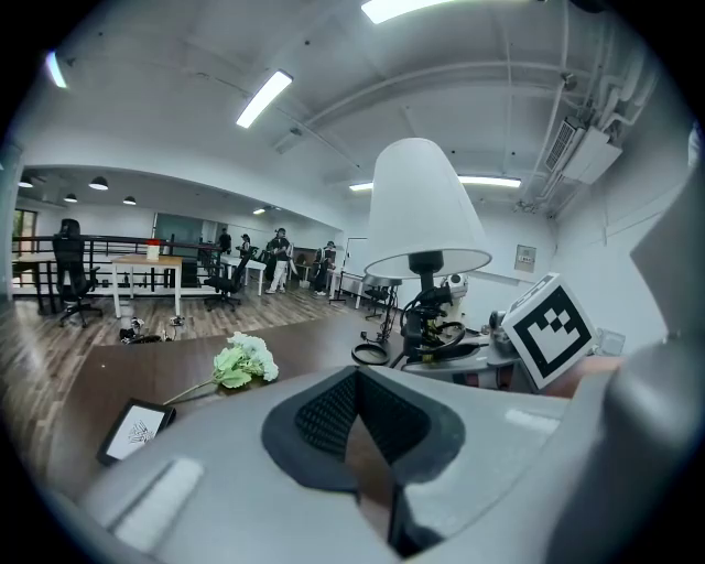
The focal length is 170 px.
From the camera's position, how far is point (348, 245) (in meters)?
3.844

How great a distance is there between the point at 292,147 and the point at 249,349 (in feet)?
12.516

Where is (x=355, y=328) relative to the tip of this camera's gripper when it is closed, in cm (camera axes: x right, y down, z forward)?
(-0.3, 17.1, 70.7)

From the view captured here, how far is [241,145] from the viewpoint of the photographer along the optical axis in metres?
2.271

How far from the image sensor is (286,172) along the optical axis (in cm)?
319.7

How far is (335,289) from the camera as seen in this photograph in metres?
4.753

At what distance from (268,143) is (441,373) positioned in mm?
4330

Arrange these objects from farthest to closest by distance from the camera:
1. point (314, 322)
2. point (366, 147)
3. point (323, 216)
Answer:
point (323, 216) → point (366, 147) → point (314, 322)

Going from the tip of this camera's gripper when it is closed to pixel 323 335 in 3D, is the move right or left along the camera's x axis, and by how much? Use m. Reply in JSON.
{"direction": "left", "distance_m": 0.137}

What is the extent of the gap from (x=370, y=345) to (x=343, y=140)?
3.419 meters

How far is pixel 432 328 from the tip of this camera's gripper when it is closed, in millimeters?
114

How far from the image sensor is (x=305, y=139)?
94.96 inches

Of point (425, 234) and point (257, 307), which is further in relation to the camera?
point (257, 307)

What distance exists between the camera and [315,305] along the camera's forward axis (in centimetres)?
351.6

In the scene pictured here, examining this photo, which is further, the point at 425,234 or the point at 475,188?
the point at 475,188

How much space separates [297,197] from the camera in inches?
142.27

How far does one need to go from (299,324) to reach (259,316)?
2.031 m

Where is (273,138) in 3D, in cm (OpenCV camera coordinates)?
(-159.1, -289.5, 246.8)

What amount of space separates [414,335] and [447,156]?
3481mm

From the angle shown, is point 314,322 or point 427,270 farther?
point 314,322

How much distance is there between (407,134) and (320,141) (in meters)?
1.598

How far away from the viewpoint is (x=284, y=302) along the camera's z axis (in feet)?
10.825

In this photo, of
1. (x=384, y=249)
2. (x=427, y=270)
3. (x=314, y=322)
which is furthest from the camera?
(x=314, y=322)

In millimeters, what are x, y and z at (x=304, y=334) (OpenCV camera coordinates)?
(-203, 206, 650)

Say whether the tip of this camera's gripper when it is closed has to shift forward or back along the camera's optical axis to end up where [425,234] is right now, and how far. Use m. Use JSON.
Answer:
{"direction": "forward", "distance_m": 0.029}

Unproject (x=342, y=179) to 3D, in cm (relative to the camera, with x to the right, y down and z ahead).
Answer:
(-30.8, -266.9, 379.4)

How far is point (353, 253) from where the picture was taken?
3.757 metres
